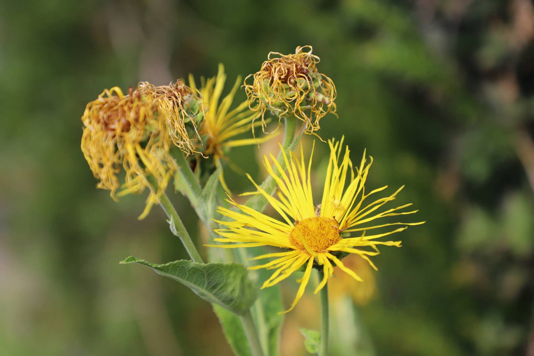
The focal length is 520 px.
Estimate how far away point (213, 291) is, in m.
0.177
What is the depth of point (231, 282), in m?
0.179
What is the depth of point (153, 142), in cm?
17.5
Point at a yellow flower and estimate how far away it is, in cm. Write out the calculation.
Location: (313, 220)
Edge pixels: (212, 246), (410, 204)
Size in the image = √((410 - 212)² + (246 - 204)²) = 202 px
Actual size ≈ 7.2 cm
Depth = focal length × actual size / size in the image = 520 × 7.2 / 202 = 18.5 cm
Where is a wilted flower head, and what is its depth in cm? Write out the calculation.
Location: (127, 142)
Edge pixels: (106, 89), (150, 206)
Size in the image = √((150 - 106)² + (206 - 89)²) = 125 px
Actual size ≈ 4.2 cm
Depth = focal length × actual size / size in the image = 520 × 4.2 / 125 = 17.5 cm
